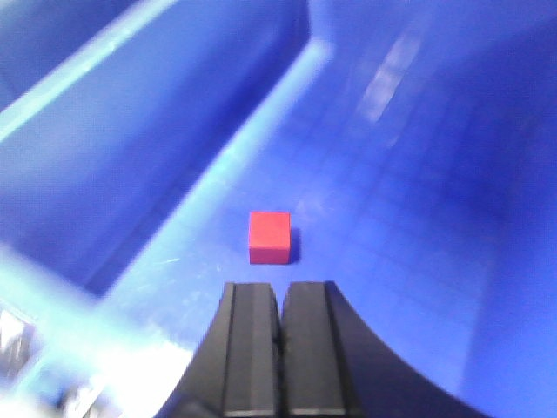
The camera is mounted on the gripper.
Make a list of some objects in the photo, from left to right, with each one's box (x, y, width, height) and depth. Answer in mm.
1. blue plastic bin: [0, 0, 557, 417]; 476 mm
2. red cube: [249, 212, 42, 52]; 371 mm

